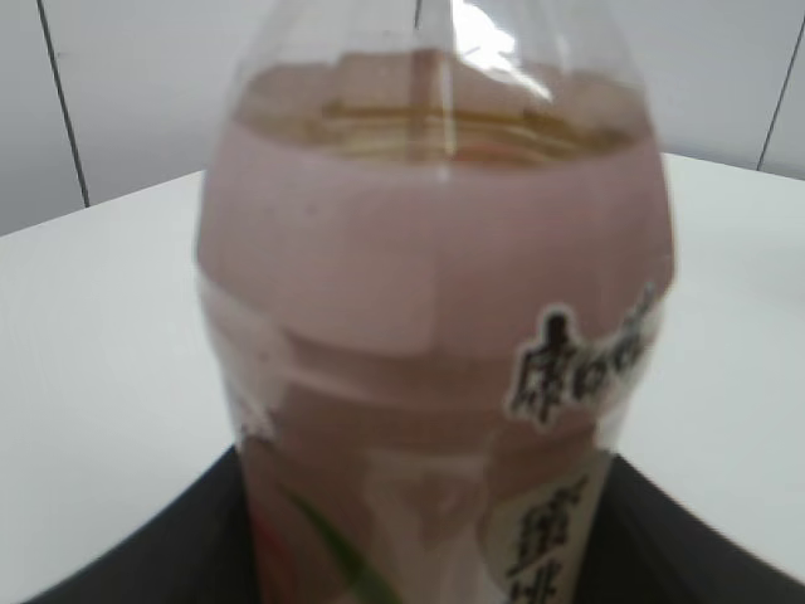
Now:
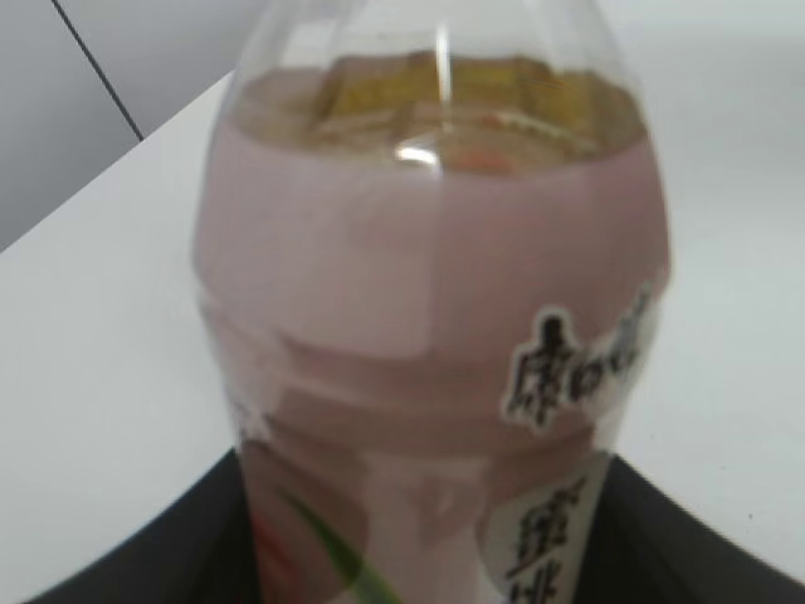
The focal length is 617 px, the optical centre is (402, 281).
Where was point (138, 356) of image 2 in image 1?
[18, 402]
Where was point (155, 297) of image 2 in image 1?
[57, 346]
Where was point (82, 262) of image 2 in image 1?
out of view
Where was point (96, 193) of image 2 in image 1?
[28, 235]
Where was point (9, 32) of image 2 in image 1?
out of view
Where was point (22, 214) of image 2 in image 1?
out of view
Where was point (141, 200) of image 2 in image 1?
[74, 252]
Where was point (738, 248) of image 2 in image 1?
[655, 426]
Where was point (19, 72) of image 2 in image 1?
out of view
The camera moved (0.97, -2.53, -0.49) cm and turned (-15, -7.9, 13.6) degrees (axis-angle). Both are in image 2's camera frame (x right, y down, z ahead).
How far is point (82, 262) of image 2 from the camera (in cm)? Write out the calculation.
Same point in image 1: out of view, so can't triangulate
Estimated depth ≈ 36.0 cm
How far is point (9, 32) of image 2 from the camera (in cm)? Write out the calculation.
Same point in image 1: out of view, so can't triangulate
Estimated depth ≈ 47.0 cm
